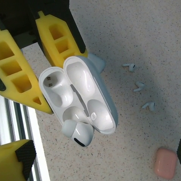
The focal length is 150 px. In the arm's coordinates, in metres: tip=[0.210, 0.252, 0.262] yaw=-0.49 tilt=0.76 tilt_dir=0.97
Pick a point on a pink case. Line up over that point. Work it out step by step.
Pink case: at (165, 163)
Where the gripper would land: (94, 140)
Gap right in the image ≈ 0.153 m
Gap up in the image ≈ -0.047 m
Image right, in the arm's axes = (cos(yaw), sin(yaw)) = (cos(-0.49), sin(-0.49)) = (0.882, -0.471)
Image up, in the arm's axes = (-sin(yaw), cos(yaw)) = (0.471, 0.882)
Move = gap right * image right + gap up * image up = 0.153 * (0.882, -0.471) + (-0.047) * (0.471, 0.882) = (0.113, -0.114) m
New position = tip + move = (0.210, 0.252) + (0.113, -0.114) = (0.323, 0.138) m
Length of the move = sqrt(0.113^2 + (-0.114)^2) = 0.161 m
Lined up before moving (within 0.02 m)? 0.161 >= 0.02, so no
